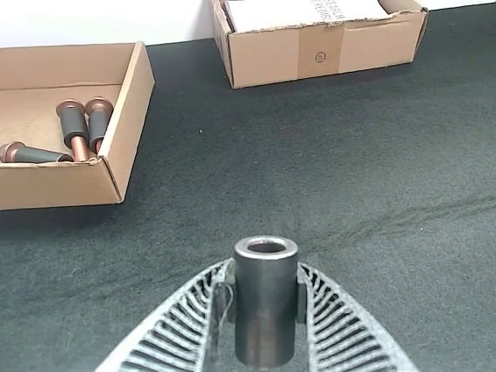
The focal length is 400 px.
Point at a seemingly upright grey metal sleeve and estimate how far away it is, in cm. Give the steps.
Location: (265, 307)
Edge pixels: (265, 236), (265, 368)
Size in pixels = 368 - 236 = 132 px
Real size ≈ 4.0 cm
Distance = focal length * real size / size in pixels = 400 * 4.0 / 132 = 12.1 cm
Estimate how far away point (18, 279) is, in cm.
23.6
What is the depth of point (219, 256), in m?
0.244
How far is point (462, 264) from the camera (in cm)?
23.2
